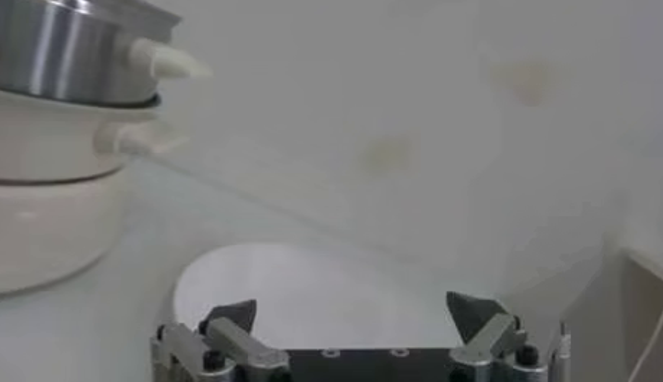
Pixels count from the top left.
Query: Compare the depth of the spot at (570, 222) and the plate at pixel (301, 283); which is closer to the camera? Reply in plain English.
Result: The plate at pixel (301, 283) is closest.
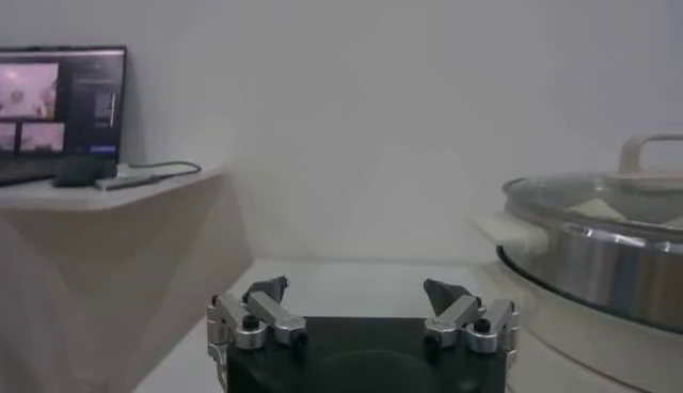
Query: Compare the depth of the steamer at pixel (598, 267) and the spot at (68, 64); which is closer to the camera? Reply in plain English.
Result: The steamer at pixel (598, 267) is closest.
